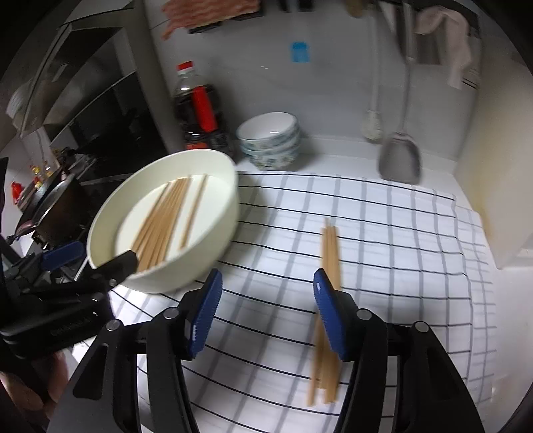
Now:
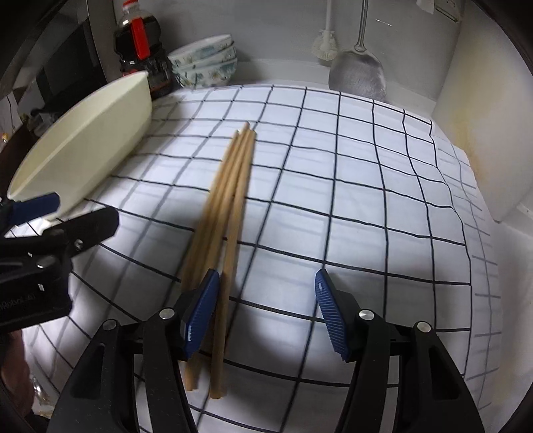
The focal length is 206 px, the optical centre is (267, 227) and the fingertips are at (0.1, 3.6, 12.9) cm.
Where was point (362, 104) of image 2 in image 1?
[405, 191]
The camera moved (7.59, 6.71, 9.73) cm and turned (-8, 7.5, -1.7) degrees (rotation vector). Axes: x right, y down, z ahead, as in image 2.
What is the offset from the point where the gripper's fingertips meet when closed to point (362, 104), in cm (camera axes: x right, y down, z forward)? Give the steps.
In image 1: (405, 191)
Lens distortion: too large to triangulate
Depth by eye ≈ 21.8 cm
Right of the camera ≈ 12.6 cm
Down from the camera ≈ -16.4 cm
Offset = (right, down, depth) - fingertips = (12.6, -16.4, 21.8) - (0.1, 3.6, 12.9) = (12.5, -20.0, 8.9) cm
If I closed now, would that point be between the fingertips? no
